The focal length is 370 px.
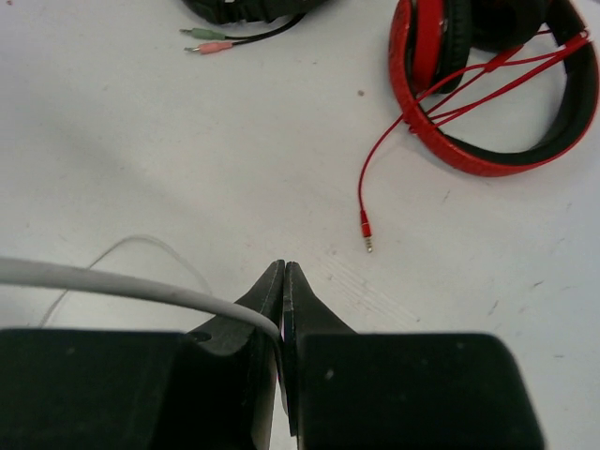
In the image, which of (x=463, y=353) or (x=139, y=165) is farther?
(x=139, y=165)

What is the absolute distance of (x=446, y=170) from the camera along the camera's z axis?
13.30 inches

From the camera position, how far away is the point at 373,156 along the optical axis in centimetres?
34.2

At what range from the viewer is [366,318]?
12.33 inches

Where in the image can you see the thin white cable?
(112, 281)

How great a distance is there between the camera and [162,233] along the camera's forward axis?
33.3 cm

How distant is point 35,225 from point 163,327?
0.157 metres

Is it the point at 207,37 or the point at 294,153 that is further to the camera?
the point at 207,37

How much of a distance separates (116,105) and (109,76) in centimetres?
3.4

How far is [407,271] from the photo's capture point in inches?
12.61

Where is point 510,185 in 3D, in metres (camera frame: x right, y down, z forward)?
(0.192, -0.042, 0.333)

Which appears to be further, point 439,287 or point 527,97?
point 527,97

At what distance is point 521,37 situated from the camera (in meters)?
0.315

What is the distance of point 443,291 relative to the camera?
1.036 ft

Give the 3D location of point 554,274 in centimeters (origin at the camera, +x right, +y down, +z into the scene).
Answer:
(22.2, 3.8, 31.6)

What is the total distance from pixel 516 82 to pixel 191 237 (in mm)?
318

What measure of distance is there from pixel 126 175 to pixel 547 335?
0.400 metres

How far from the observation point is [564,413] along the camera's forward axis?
0.294 metres
